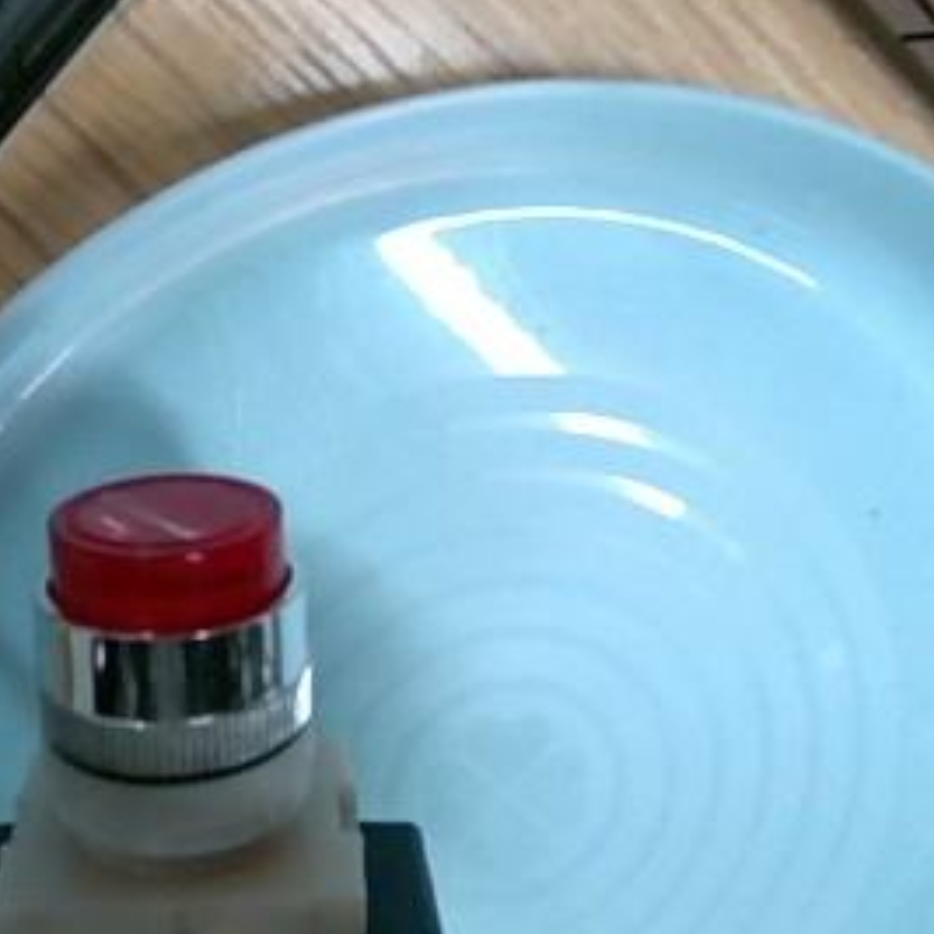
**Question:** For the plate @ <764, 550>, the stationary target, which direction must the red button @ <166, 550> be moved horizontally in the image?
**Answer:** Right

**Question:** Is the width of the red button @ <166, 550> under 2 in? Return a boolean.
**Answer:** True

